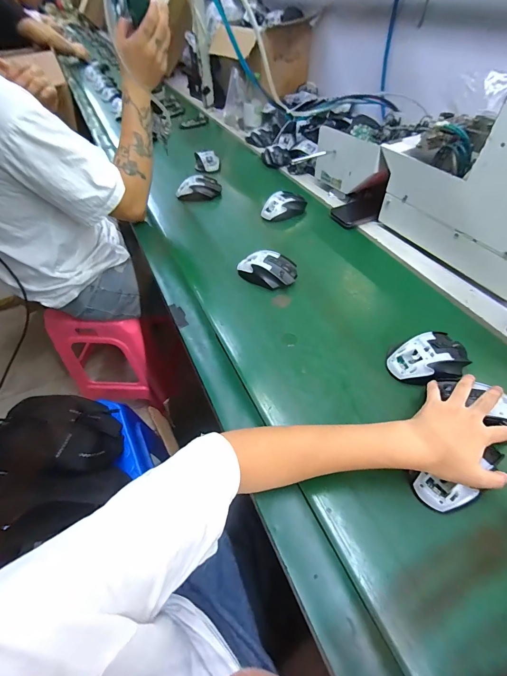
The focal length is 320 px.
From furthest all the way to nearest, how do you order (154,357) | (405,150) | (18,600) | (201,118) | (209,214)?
(201,118), (154,357), (209,214), (405,150), (18,600)

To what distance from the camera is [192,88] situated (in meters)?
1.507

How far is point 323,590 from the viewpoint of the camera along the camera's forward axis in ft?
1.006

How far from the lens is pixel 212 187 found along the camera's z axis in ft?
2.780

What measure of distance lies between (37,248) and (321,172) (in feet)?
2.368

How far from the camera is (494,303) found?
55.7 cm

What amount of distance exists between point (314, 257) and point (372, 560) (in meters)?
0.551

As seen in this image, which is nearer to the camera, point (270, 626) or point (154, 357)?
point (270, 626)

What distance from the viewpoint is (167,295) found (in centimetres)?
57.9

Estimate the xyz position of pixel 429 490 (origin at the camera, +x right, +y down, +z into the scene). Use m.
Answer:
(0.196, 0.170, 0.356)

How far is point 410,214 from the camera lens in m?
0.651

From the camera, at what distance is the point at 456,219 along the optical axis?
57.1cm

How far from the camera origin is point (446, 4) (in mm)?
694

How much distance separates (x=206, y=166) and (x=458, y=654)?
43.56 inches

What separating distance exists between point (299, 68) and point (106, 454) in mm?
1305

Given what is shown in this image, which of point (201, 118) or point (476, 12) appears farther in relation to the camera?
point (201, 118)

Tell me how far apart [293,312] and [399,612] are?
415mm

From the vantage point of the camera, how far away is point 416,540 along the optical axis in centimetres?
34.4

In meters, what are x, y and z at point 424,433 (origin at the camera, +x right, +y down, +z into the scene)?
(0.183, 0.102, 0.342)

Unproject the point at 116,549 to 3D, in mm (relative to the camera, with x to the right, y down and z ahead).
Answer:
(-91, 142, 213)

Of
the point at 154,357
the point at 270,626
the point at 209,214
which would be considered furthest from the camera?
the point at 154,357

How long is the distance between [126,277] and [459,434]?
0.844 m

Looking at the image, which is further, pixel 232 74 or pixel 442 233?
pixel 232 74
